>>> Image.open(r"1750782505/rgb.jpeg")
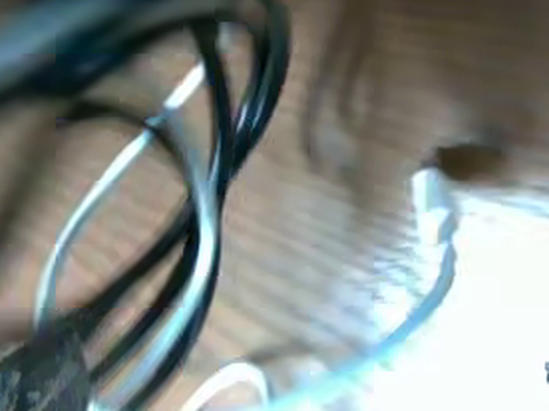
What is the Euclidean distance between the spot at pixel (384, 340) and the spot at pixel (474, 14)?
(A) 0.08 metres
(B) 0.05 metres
(A) 0.08 metres

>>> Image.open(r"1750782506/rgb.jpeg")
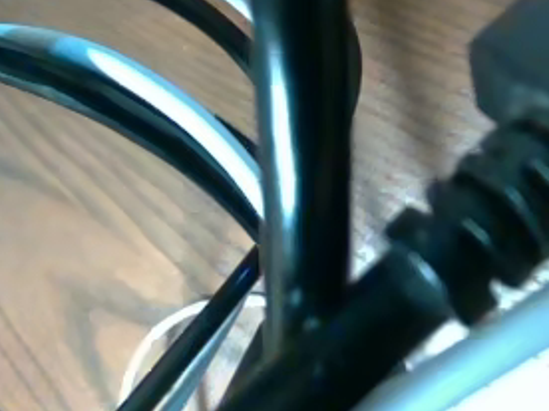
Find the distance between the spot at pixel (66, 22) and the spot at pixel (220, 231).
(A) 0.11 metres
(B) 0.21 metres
(A) 0.11 metres

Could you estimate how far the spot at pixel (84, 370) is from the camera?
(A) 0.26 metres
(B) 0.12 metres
(A) 0.26 metres

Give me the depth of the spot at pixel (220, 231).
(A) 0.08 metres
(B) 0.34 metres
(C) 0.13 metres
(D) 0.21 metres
(D) 0.21 metres

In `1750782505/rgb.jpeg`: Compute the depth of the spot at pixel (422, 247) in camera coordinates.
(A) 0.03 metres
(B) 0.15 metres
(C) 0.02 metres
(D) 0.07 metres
(B) 0.15 metres

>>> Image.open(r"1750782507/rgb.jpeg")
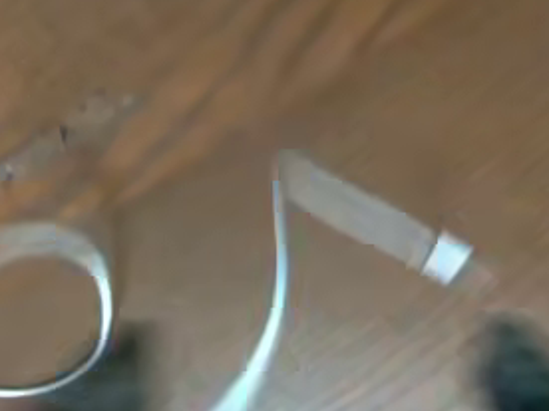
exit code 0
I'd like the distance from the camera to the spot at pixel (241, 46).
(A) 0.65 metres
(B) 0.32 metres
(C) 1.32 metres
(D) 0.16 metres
(B) 0.32 metres

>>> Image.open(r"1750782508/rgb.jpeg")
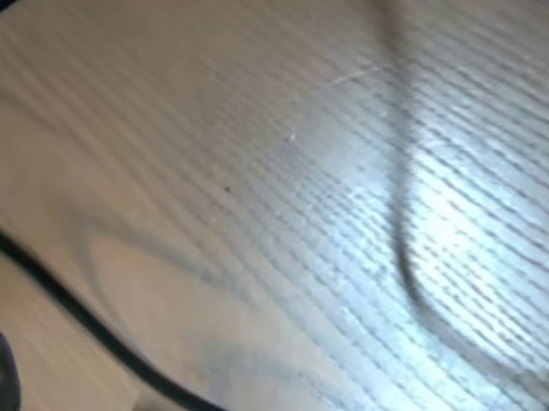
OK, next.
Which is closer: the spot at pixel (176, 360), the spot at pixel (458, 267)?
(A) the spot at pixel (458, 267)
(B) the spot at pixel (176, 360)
(A) the spot at pixel (458, 267)

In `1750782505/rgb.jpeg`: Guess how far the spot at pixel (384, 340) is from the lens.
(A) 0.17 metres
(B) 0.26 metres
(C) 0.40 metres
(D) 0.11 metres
(A) 0.17 metres

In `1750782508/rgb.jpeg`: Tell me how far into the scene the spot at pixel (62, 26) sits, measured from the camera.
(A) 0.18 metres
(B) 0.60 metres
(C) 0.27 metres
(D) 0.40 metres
(C) 0.27 metres

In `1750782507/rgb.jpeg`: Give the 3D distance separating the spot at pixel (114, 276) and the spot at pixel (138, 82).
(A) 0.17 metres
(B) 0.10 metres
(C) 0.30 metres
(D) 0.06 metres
(B) 0.10 metres

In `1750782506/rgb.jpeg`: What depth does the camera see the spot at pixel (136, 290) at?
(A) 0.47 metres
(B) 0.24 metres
(B) 0.24 metres

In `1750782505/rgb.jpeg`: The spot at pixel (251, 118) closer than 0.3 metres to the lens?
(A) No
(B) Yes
(B) Yes

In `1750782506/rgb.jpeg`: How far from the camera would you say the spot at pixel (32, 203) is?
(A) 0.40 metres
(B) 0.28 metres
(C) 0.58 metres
(B) 0.28 metres

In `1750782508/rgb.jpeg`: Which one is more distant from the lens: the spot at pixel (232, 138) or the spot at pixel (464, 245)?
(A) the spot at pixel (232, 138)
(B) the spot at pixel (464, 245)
(A) the spot at pixel (232, 138)

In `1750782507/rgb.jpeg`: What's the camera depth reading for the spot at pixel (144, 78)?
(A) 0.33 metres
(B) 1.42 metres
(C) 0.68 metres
(A) 0.33 metres

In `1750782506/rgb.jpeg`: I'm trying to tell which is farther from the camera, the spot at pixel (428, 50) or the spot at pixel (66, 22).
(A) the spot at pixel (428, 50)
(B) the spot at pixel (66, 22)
(B) the spot at pixel (66, 22)

